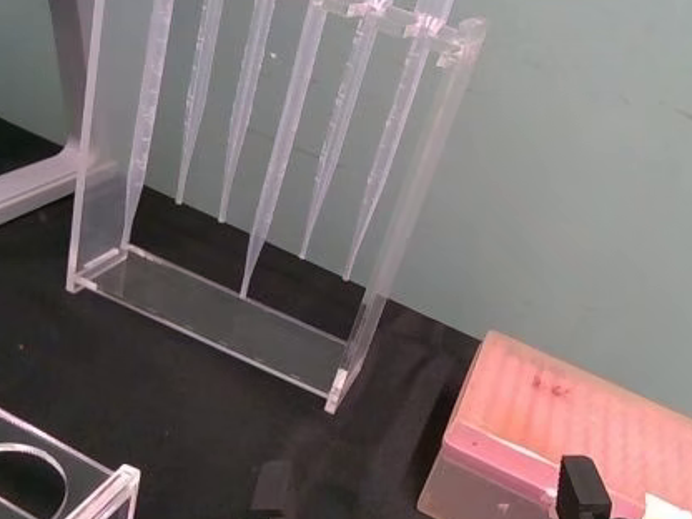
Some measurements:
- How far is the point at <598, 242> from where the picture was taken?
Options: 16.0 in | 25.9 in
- 25.9 in
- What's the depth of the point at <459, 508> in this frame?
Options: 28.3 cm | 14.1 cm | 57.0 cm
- 28.3 cm
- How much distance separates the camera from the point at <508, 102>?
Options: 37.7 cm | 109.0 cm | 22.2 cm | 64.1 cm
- 64.1 cm
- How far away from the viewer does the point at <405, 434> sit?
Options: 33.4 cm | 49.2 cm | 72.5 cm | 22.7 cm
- 33.4 cm
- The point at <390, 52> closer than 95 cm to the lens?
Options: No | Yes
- Yes
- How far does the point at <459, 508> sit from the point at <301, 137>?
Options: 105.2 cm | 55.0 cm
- 55.0 cm
